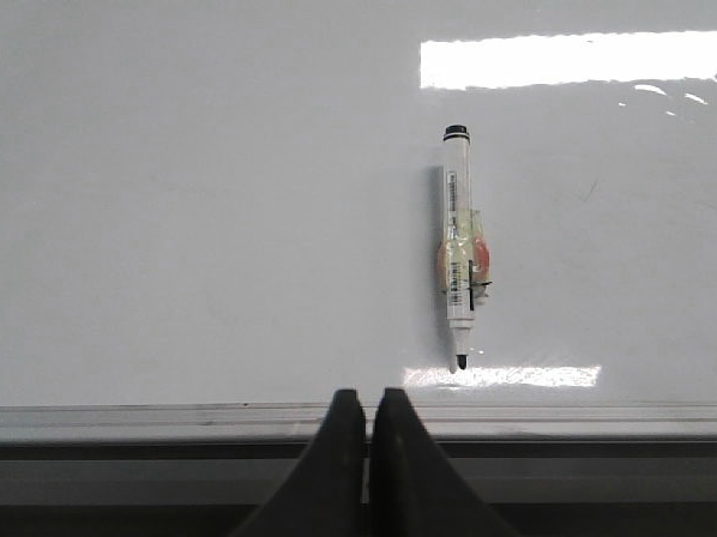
Q: Would you say the marker at (x=458, y=215) is less than 50 centimeters from the gripper's fingertips? (yes/no)
A: yes
